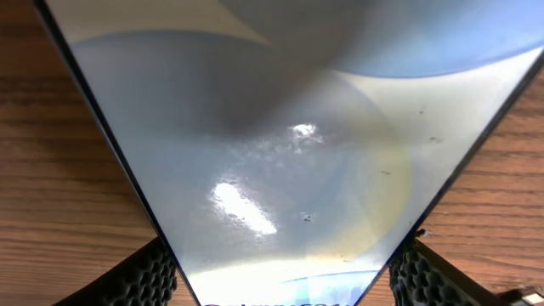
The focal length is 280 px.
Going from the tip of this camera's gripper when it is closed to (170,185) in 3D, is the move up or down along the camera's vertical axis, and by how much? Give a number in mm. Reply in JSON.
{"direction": "up", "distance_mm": 25}

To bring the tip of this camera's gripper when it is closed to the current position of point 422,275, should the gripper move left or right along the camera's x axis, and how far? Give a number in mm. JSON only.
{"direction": "right", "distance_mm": 44}

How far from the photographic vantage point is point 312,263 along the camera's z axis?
3.73 inches

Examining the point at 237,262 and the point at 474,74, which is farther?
the point at 237,262

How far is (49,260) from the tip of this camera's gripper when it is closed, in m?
0.096

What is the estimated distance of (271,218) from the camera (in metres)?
0.081

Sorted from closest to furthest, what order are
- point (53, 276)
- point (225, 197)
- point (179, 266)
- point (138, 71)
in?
1. point (138, 71)
2. point (225, 197)
3. point (179, 266)
4. point (53, 276)

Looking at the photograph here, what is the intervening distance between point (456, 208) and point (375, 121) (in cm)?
5.0

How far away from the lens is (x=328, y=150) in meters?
0.067

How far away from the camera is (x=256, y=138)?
6.5cm

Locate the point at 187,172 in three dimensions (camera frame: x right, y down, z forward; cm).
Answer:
(-2.2, 0.5, 7.1)

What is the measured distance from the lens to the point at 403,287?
0.087 metres

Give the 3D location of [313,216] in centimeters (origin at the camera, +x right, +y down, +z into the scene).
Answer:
(1.2, 1.8, 8.1)

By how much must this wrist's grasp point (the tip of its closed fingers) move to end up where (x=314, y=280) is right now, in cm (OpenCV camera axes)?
(1.7, 1.3, 0.7)

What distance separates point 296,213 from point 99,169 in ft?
0.183

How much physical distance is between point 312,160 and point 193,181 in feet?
0.104

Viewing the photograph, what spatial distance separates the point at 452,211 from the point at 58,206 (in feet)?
0.416

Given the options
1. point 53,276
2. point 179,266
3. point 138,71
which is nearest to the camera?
point 138,71

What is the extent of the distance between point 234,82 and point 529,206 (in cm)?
10.1

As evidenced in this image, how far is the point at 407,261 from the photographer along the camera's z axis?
0.283 ft

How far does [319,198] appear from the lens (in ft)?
0.251

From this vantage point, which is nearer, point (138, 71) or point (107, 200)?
point (138, 71)

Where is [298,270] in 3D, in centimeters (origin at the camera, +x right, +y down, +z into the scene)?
(0.9, 4.1, 9.7)

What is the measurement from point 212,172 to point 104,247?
69 mm

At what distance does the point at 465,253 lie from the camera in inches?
4.34

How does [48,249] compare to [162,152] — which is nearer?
[162,152]

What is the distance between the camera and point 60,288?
13.7 cm
